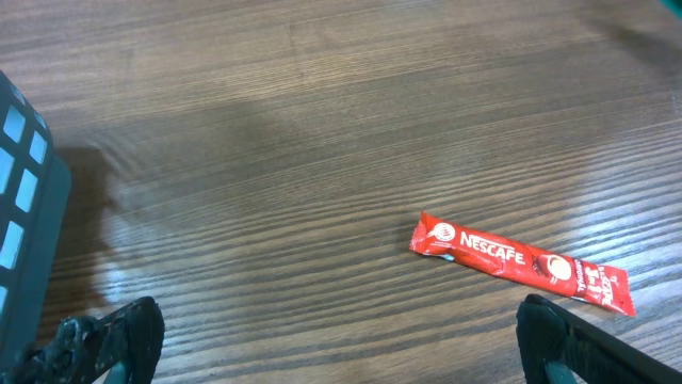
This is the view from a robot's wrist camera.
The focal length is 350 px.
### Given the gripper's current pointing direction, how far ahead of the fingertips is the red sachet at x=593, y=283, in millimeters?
That'd be 117mm.

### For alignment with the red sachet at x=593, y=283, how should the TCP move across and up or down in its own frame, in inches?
Move the gripper 6.9in to the right and 3.5in down.

